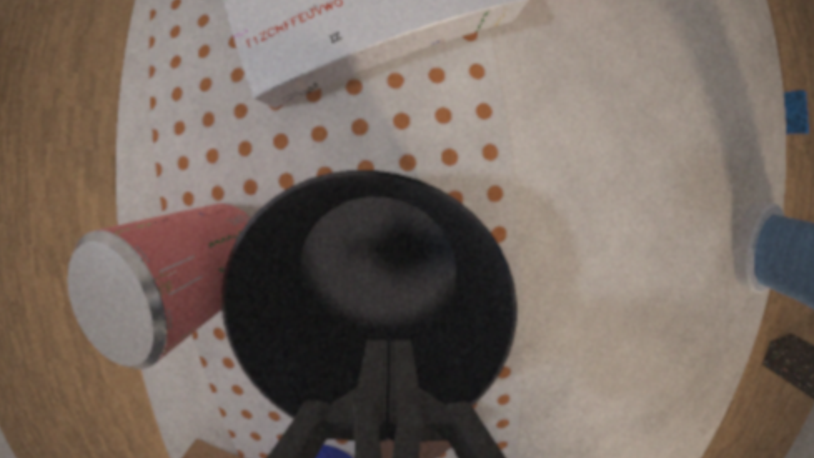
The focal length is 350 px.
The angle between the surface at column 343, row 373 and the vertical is 15°.
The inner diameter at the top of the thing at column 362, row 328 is 0.136 m.
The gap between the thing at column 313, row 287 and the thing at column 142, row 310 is 0.007 m.
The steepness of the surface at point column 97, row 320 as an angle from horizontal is 0°.
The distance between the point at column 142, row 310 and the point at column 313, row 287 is 0.129 m.
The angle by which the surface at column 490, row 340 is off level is 85°.
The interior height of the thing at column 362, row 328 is 0.078 m.
